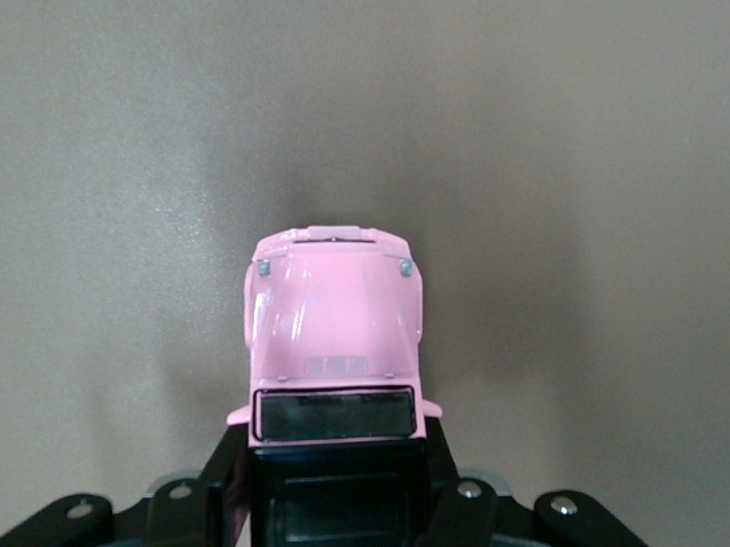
width check, the jeep at (336, 321) vs 13 cm: is it wider
Answer yes or no.
Answer:
No
Quick one: depth of the jeep at (336, 321)?
Answer:
About 14.2 cm
